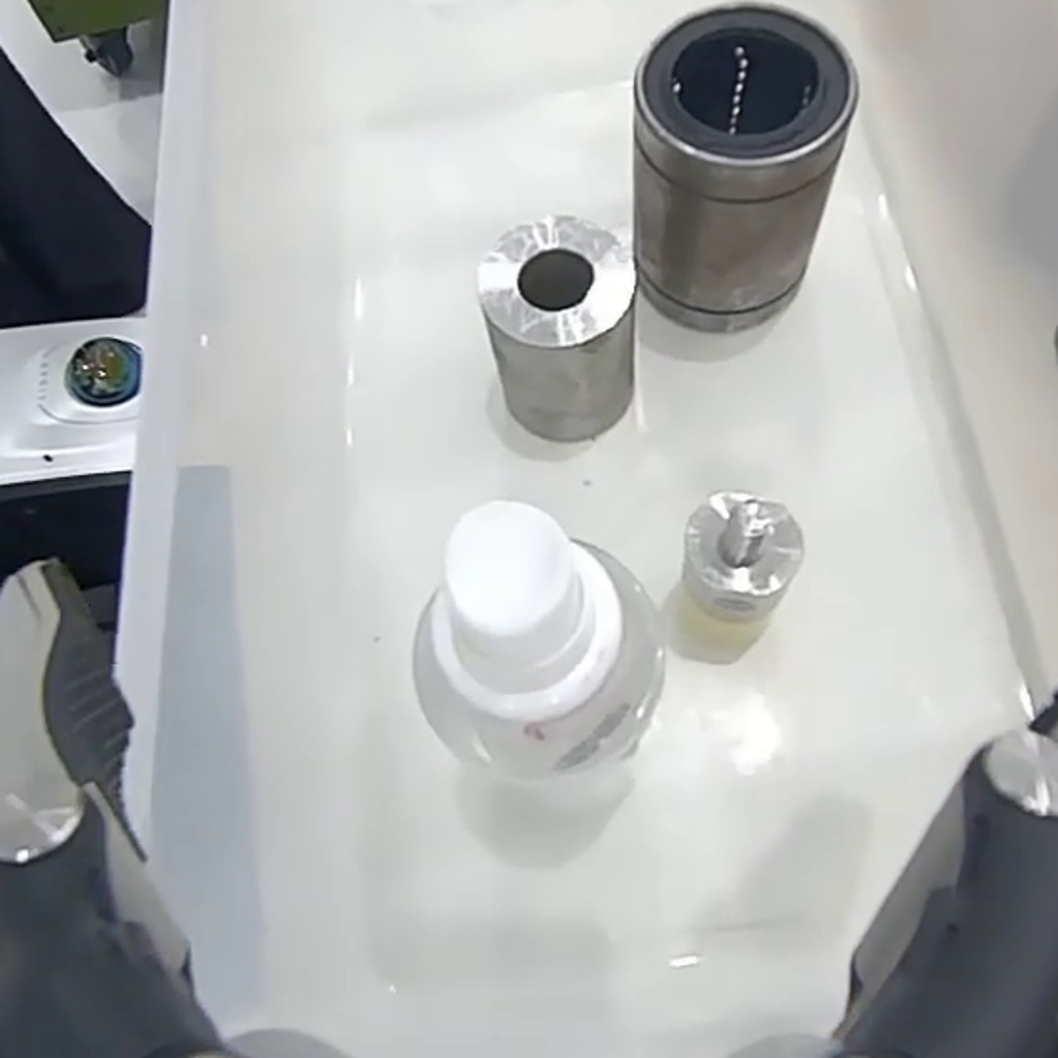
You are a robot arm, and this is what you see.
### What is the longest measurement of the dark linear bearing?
7.9 cm.

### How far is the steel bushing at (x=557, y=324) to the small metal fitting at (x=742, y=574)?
7.1 cm.

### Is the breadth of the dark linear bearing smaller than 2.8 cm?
No.

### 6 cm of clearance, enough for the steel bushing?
Yes.

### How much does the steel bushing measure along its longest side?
5.9 cm.

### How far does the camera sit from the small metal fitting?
18.9 cm.

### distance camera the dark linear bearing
20.0 cm.

